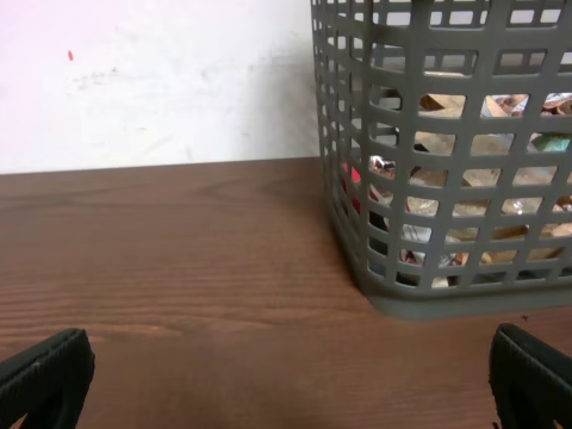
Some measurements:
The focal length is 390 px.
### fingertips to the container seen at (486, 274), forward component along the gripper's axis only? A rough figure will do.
Depth-wise, along the approach, the container seen at (486, 274) lies in front of the fingers by 18 cm.

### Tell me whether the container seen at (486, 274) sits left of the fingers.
no

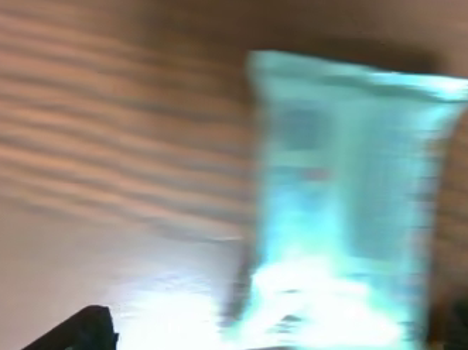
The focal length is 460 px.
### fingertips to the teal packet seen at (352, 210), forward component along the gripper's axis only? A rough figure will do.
Depth-wise, along the approach, the teal packet seen at (352, 210) lies in front of the fingers by 9 cm.

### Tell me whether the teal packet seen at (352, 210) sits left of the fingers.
no

